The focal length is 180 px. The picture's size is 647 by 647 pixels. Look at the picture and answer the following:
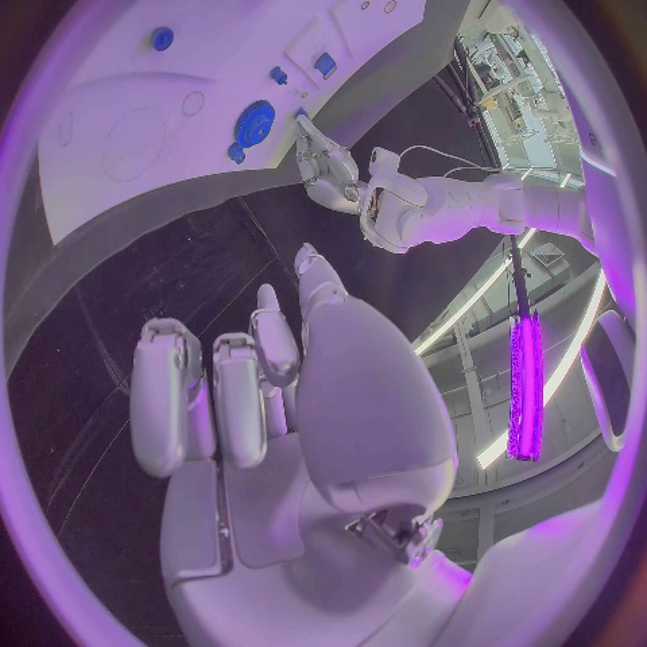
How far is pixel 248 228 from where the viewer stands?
0.878 metres

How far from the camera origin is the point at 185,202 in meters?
0.208

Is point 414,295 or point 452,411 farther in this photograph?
point 452,411

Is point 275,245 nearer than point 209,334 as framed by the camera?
No

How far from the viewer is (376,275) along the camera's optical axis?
109.0 cm

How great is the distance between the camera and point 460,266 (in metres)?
1.067

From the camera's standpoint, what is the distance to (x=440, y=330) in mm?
2149

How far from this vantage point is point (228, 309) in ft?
2.461

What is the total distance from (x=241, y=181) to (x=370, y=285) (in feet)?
3.114

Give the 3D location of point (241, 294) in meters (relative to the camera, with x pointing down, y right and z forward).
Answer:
(-0.109, -0.356, 0.808)

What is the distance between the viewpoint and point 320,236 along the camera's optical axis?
0.979 meters

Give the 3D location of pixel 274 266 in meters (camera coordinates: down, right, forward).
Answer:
(-0.254, -0.240, 0.972)

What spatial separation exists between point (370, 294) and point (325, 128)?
891mm

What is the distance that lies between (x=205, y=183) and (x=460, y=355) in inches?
129.71

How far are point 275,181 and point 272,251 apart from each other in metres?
0.575

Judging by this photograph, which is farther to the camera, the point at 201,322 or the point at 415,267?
the point at 415,267

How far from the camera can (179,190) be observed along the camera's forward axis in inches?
7.00

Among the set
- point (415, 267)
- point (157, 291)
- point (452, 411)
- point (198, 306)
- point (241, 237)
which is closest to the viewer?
point (157, 291)

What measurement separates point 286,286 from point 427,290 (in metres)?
0.962

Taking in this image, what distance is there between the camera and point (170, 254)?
572 mm

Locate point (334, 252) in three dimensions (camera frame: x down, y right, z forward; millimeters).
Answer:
(-329, 101, 1024)

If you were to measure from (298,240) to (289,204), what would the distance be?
0.171 m

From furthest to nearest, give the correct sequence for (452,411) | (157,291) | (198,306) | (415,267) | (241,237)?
(452,411) > (415,267) > (241,237) > (198,306) > (157,291)
